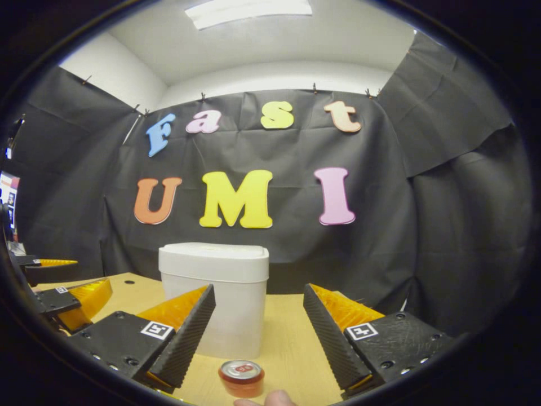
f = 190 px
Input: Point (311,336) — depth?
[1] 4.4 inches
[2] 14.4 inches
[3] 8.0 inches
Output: 2
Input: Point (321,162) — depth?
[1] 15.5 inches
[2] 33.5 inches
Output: 2
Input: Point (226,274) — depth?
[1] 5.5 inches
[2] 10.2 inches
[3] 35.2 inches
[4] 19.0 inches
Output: 2
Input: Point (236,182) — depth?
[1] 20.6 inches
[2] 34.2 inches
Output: 2
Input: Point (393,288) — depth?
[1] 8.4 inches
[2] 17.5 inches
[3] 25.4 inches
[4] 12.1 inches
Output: 3
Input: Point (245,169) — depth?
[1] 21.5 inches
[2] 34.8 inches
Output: 2
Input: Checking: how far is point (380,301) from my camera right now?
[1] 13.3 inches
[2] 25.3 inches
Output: 2
